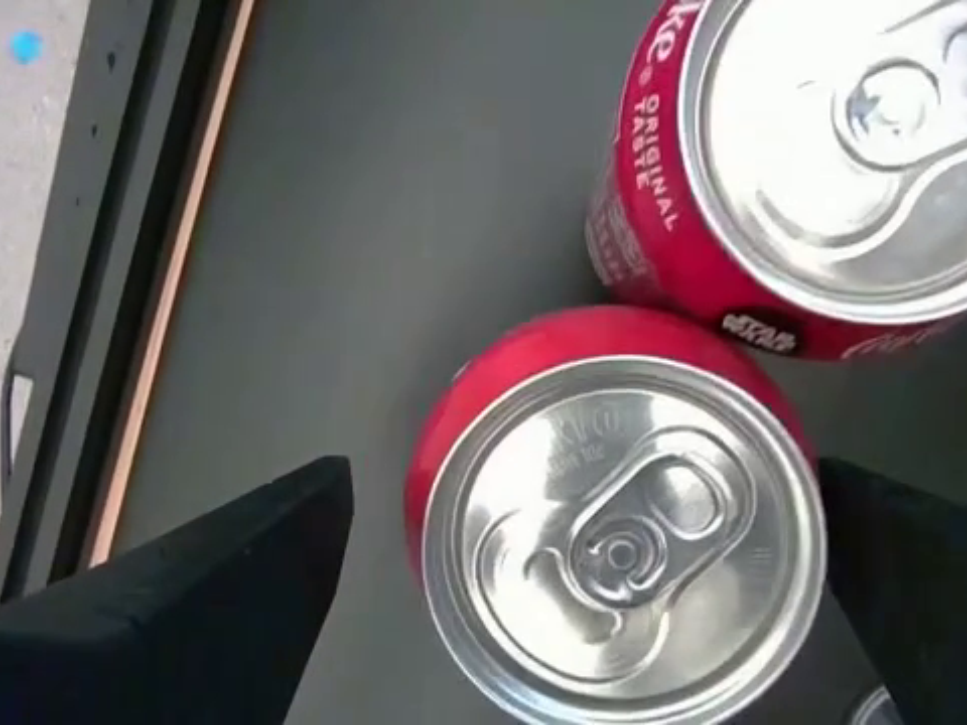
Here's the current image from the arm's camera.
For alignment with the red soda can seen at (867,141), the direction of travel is right.
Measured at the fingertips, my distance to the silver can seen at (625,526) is 0.03 m.
